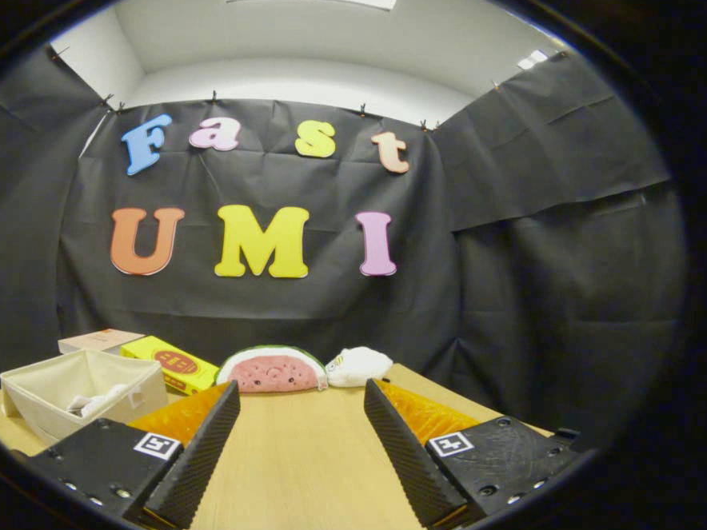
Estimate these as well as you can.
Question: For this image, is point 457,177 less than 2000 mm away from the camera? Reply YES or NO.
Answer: YES.

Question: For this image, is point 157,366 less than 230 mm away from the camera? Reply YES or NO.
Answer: NO.

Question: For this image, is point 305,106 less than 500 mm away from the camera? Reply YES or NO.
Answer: NO.

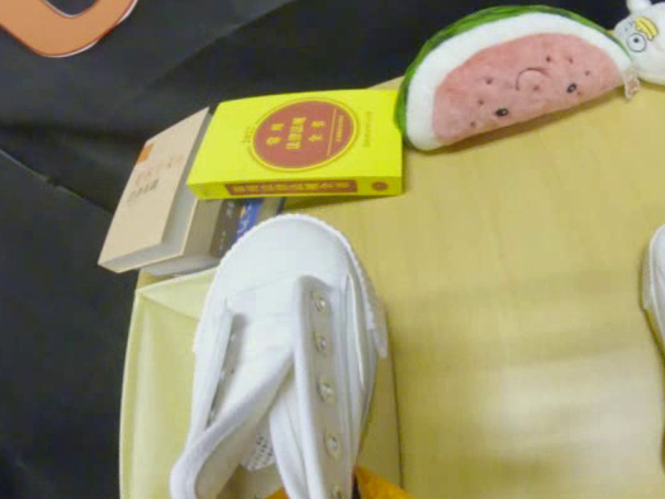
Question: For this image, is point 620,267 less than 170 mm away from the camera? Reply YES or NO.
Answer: NO.

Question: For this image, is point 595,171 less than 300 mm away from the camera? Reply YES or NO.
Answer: NO.

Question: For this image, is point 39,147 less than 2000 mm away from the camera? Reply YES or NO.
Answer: YES.

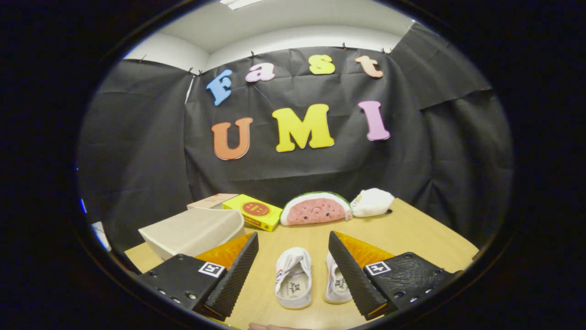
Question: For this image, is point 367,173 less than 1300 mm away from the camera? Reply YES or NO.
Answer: YES.

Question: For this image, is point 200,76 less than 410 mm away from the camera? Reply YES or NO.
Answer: NO.

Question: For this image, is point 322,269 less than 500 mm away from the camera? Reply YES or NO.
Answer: YES.

